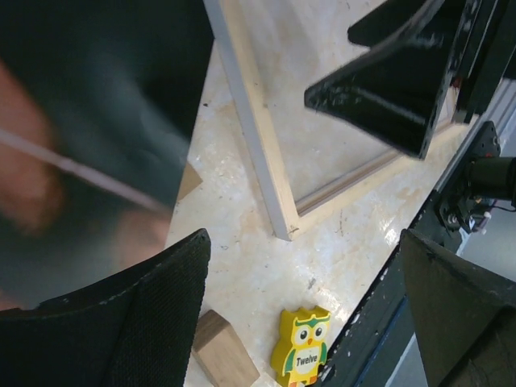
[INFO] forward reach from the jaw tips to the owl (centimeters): 1
